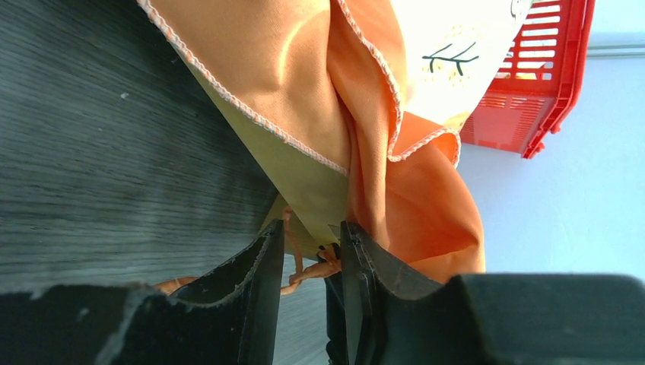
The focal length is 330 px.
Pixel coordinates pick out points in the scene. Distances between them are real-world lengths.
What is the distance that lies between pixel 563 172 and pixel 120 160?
0.922m

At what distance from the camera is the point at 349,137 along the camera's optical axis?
126 mm

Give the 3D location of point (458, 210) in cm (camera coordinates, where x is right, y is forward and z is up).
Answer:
(5.3, 12.8, -1.1)

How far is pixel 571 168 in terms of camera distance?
775mm

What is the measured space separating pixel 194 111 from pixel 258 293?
5.41 inches

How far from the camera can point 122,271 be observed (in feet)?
0.510

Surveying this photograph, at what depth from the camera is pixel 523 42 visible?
1.523ft

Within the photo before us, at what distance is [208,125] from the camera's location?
7.50 inches

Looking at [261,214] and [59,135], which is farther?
[261,214]

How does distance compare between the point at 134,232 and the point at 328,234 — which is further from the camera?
the point at 328,234

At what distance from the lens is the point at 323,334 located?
0.392m

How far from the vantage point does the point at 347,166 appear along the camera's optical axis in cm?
13.3

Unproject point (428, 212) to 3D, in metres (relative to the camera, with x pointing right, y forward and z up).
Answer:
(0.045, 0.139, -0.012)

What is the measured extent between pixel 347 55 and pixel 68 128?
0.112m

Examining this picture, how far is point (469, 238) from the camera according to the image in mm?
124

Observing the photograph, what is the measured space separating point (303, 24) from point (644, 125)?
0.975m

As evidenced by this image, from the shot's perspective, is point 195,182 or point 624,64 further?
point 624,64
